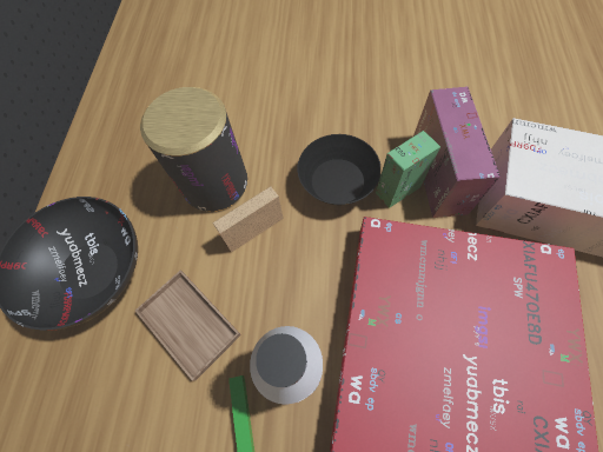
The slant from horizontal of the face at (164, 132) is 0°.
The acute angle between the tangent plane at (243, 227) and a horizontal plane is 90°.
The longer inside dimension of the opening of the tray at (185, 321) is 0.084 m.
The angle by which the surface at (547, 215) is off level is 90°.
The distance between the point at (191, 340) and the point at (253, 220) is 0.125 m.
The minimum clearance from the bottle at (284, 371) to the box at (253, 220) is 0.104 m.
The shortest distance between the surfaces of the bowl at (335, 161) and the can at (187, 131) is 0.057 m.
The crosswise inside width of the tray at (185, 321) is 0.051 m.
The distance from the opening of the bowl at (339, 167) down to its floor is 0.026 m.
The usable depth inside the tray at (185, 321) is 0.008 m.
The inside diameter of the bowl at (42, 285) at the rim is 0.126 m.
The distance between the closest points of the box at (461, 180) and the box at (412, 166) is 0.005 m.
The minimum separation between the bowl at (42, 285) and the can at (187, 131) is 0.054 m.
